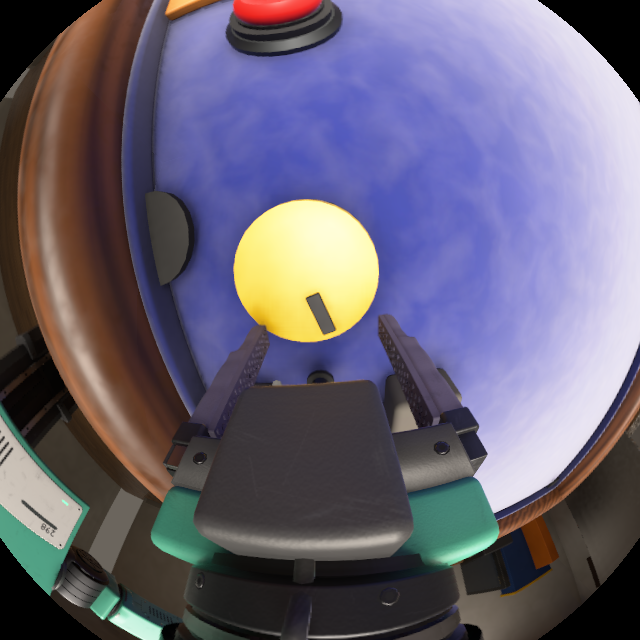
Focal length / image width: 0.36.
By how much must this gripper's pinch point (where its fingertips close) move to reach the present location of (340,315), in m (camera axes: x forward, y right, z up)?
(-0.009, 0.012, 0.010)

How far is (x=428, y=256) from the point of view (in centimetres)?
18.5

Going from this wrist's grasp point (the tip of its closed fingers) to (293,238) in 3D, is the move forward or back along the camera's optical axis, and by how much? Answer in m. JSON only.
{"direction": "back", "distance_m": 0.028}

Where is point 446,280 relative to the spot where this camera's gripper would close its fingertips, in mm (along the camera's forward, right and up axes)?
(24, 115, 44)

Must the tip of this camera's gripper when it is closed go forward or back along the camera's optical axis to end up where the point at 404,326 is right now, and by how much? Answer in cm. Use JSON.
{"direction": "forward", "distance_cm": 4.3}

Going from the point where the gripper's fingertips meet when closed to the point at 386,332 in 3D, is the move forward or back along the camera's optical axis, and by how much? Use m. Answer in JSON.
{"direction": "back", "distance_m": 0.027}

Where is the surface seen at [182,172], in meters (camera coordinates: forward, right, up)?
(0.158, -0.126, 0.135)

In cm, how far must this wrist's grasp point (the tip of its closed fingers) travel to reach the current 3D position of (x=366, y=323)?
5.9

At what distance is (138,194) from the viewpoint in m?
0.14

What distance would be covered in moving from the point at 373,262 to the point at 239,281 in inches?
3.63

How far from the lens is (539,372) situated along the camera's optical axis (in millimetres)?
235

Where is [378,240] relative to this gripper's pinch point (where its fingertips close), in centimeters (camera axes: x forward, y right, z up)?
(1.3, 4.7, 7.3)

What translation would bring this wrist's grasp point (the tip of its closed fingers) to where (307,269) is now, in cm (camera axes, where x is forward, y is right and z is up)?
(-2.1, -1.0, 4.0)

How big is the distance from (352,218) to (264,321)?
9.4 cm

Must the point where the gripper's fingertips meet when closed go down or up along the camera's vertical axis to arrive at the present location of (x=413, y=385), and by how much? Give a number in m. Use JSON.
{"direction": "down", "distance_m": 0.021}

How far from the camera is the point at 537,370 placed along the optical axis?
0.765 ft

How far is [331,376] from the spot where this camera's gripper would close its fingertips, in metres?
0.06

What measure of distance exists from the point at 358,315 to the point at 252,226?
0.10m

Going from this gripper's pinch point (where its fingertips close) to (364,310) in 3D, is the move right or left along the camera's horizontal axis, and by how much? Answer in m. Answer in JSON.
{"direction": "right", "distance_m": 0.029}

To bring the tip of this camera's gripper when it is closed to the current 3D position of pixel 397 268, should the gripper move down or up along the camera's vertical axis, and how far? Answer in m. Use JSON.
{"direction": "up", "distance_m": 0.052}
